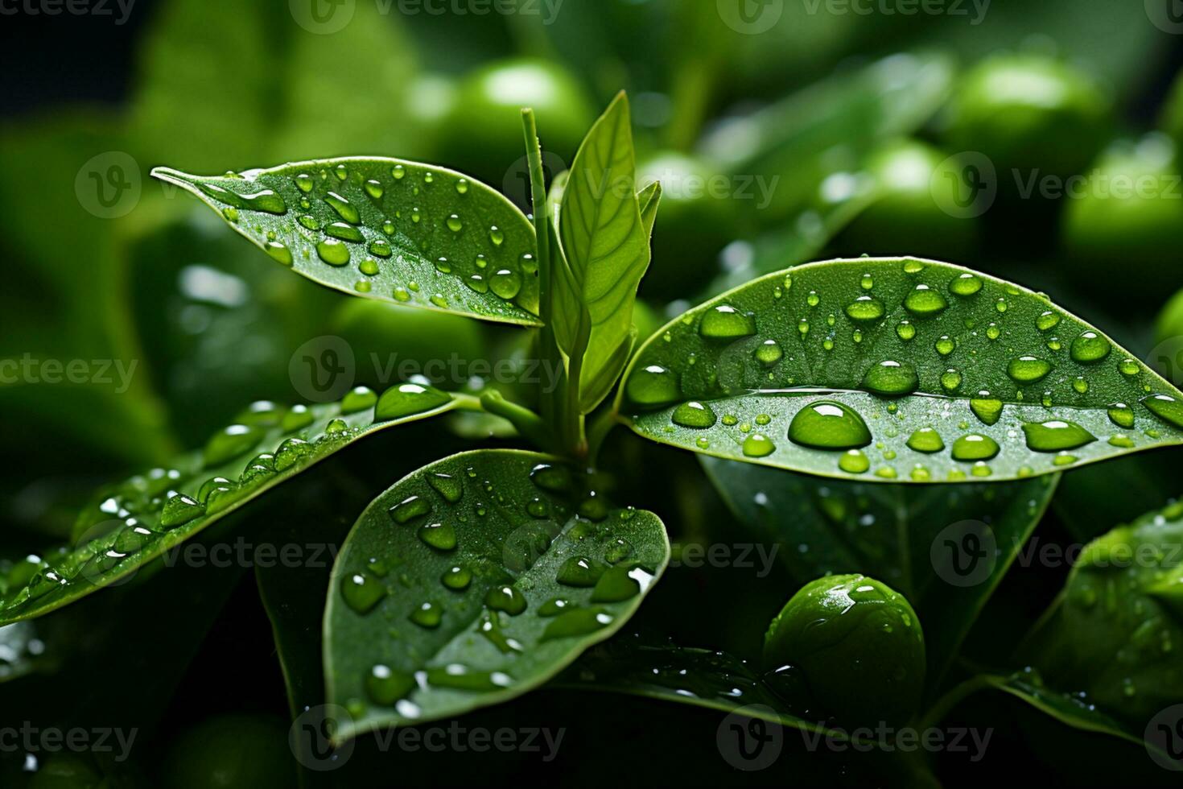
<question>Give me the range from the camera to the round green fruit at (852, 650).
[A] 17 centimetres
[B] 31 centimetres</question>
<answer>[A] 17 centimetres</answer>
<question>How far away from the viewer does the green leaf at (387, 232) sit?
[A] 17 centimetres
[B] 8 centimetres</question>
<answer>[A] 17 centimetres</answer>
<question>Tell me which of the spot at (282, 183) and the spot at (285, 380) sits nearer to the lens.
[A] the spot at (282, 183)
[B] the spot at (285, 380)</question>
<answer>[A] the spot at (282, 183)</answer>
<question>how far away is the plant stem at (543, 269) from the camera in this shot
[A] 8 centimetres
[B] 17 centimetres</question>
<answer>[B] 17 centimetres</answer>
<question>What distance separates the spot at (407, 501) from the plant stem at (543, 269)?
[A] 3 centimetres
[B] 5 centimetres</question>
<answer>[A] 3 centimetres</answer>
<question>the spot at (407, 501) further than 8 centimetres from cam
[A] No
[B] Yes</question>
<answer>[B] Yes</answer>
